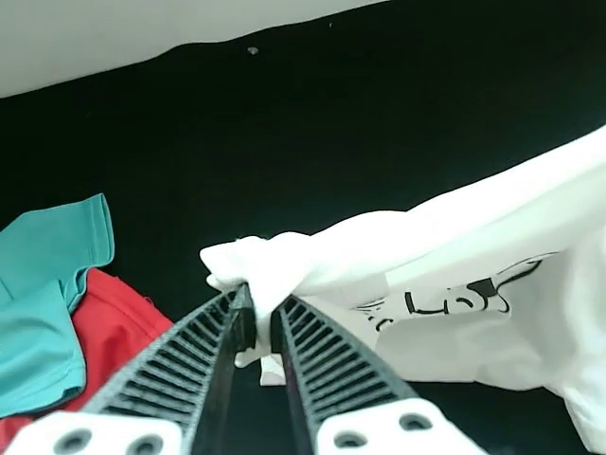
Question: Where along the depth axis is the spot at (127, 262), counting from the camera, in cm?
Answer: Roughly 34.3 centimetres.

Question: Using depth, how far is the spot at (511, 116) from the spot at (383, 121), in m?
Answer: Roughly 0.096 metres.

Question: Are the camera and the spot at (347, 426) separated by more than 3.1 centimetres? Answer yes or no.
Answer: Yes.

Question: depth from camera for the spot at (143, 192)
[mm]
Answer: Roughly 369 millimetres.

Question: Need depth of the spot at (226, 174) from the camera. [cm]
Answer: Roughly 36.1 centimetres.

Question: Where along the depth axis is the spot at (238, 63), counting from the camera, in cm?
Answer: Roughly 41.0 centimetres.

